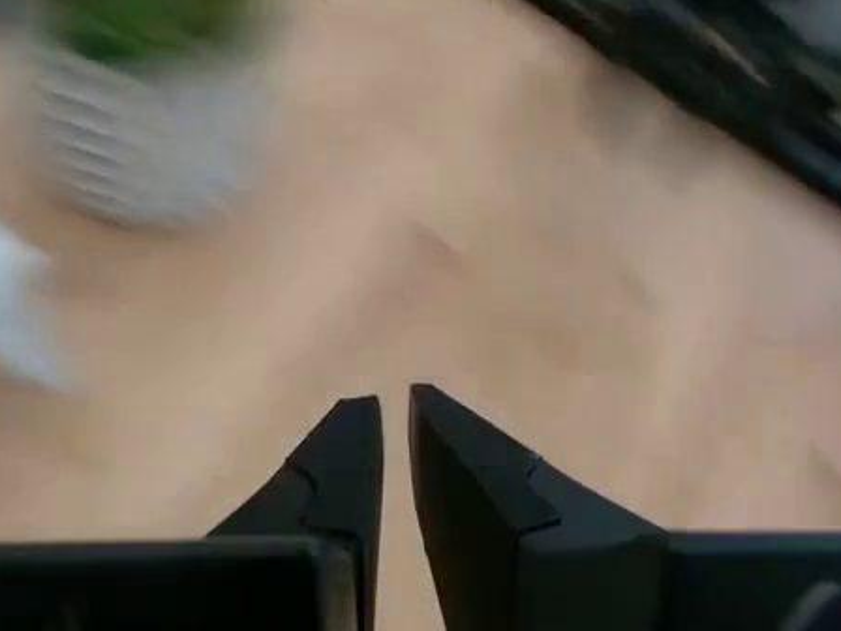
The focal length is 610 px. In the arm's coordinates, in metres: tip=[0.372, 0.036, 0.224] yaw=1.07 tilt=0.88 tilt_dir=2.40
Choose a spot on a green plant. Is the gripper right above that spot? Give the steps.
Green plant: at (149, 124)
Spot straight below the gripper: (227, 548)
Error right in the picture ≈ -0.062 m
Error up in the picture ≈ 0.163 m
Picture right, in the arm's axes = (cos(yaw), sin(yaw)) = (cos(1.07), sin(1.07)) = (0.480, 0.877)
Picture up, in the arm's axes = (-sin(yaw), cos(yaw)) = (-0.877, 0.480)
Move = error right * picture right + error up * picture up = -0.062 * (0.480, 0.877) + 0.163 * (-0.877, 0.480) = (-0.173, 0.024) m
Target = tip + move = (0.372, 0.036) + (-0.173, 0.024) = (0.199, 0.060) m
Length of the move = sqrt((-0.173)^2 + 0.024^2) = 0.175 m
Lined up (within 0.02 m)? 0.175 >= 0.02, so no
